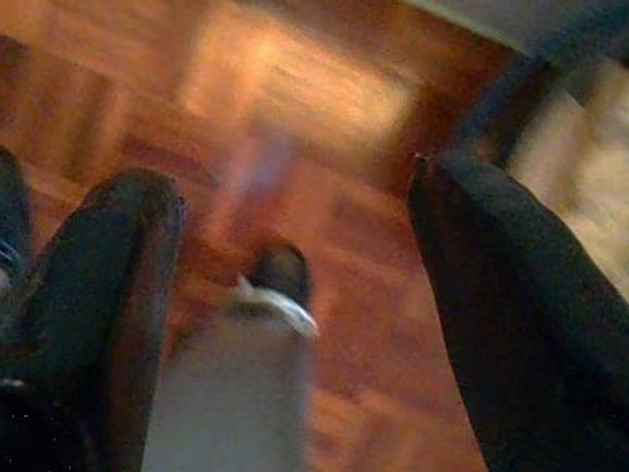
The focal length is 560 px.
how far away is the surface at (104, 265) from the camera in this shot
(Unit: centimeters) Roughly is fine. 6 cm
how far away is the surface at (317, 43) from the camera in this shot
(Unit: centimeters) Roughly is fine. 58 cm
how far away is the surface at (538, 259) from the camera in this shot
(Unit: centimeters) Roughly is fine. 7 cm
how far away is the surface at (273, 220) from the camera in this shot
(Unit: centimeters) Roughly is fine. 62 cm
